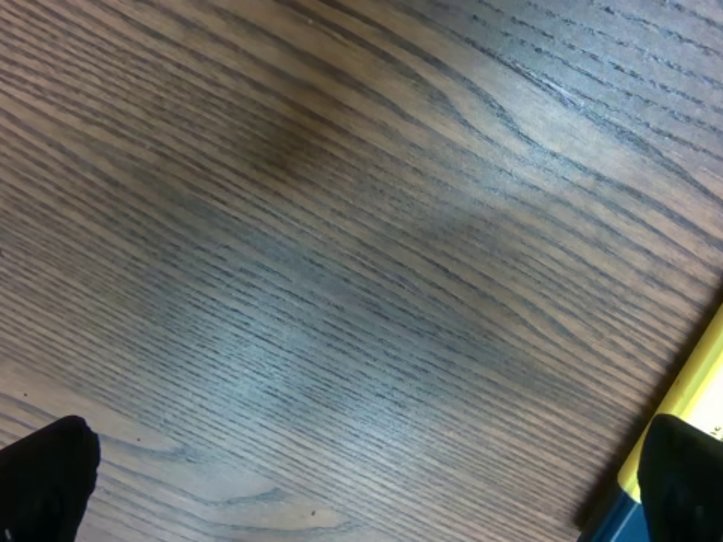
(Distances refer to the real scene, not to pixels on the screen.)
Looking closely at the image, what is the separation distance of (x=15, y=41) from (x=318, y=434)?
15.3 centimetres

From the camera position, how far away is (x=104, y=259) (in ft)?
0.52

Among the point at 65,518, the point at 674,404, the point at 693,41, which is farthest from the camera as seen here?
the point at 674,404

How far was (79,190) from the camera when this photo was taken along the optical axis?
0.15 metres

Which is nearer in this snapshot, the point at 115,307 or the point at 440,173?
the point at 440,173

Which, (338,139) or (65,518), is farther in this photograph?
(338,139)

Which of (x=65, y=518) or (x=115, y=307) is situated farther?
(x=115, y=307)

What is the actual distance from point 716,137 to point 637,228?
2.9 cm

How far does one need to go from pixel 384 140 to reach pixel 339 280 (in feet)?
0.15

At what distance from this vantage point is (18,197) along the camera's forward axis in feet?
0.50

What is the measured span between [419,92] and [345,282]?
0.194ft

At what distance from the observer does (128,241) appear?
0.15 m

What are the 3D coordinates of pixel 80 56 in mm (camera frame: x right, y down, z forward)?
(-79, -60, 135)

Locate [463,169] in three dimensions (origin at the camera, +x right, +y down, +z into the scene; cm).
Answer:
(2.8, -2.8, 13.7)

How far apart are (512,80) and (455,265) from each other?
5.3 centimetres

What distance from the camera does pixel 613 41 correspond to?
0.404 ft

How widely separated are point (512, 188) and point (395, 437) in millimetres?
93

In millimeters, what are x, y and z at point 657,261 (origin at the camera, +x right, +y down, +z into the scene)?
(86, -3, 142)

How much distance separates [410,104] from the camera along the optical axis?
132mm

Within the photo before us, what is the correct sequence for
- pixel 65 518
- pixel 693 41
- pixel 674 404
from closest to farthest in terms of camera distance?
1. pixel 65 518
2. pixel 693 41
3. pixel 674 404

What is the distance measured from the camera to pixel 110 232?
15.3 centimetres

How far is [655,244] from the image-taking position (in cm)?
14.0

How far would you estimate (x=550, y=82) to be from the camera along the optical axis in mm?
128
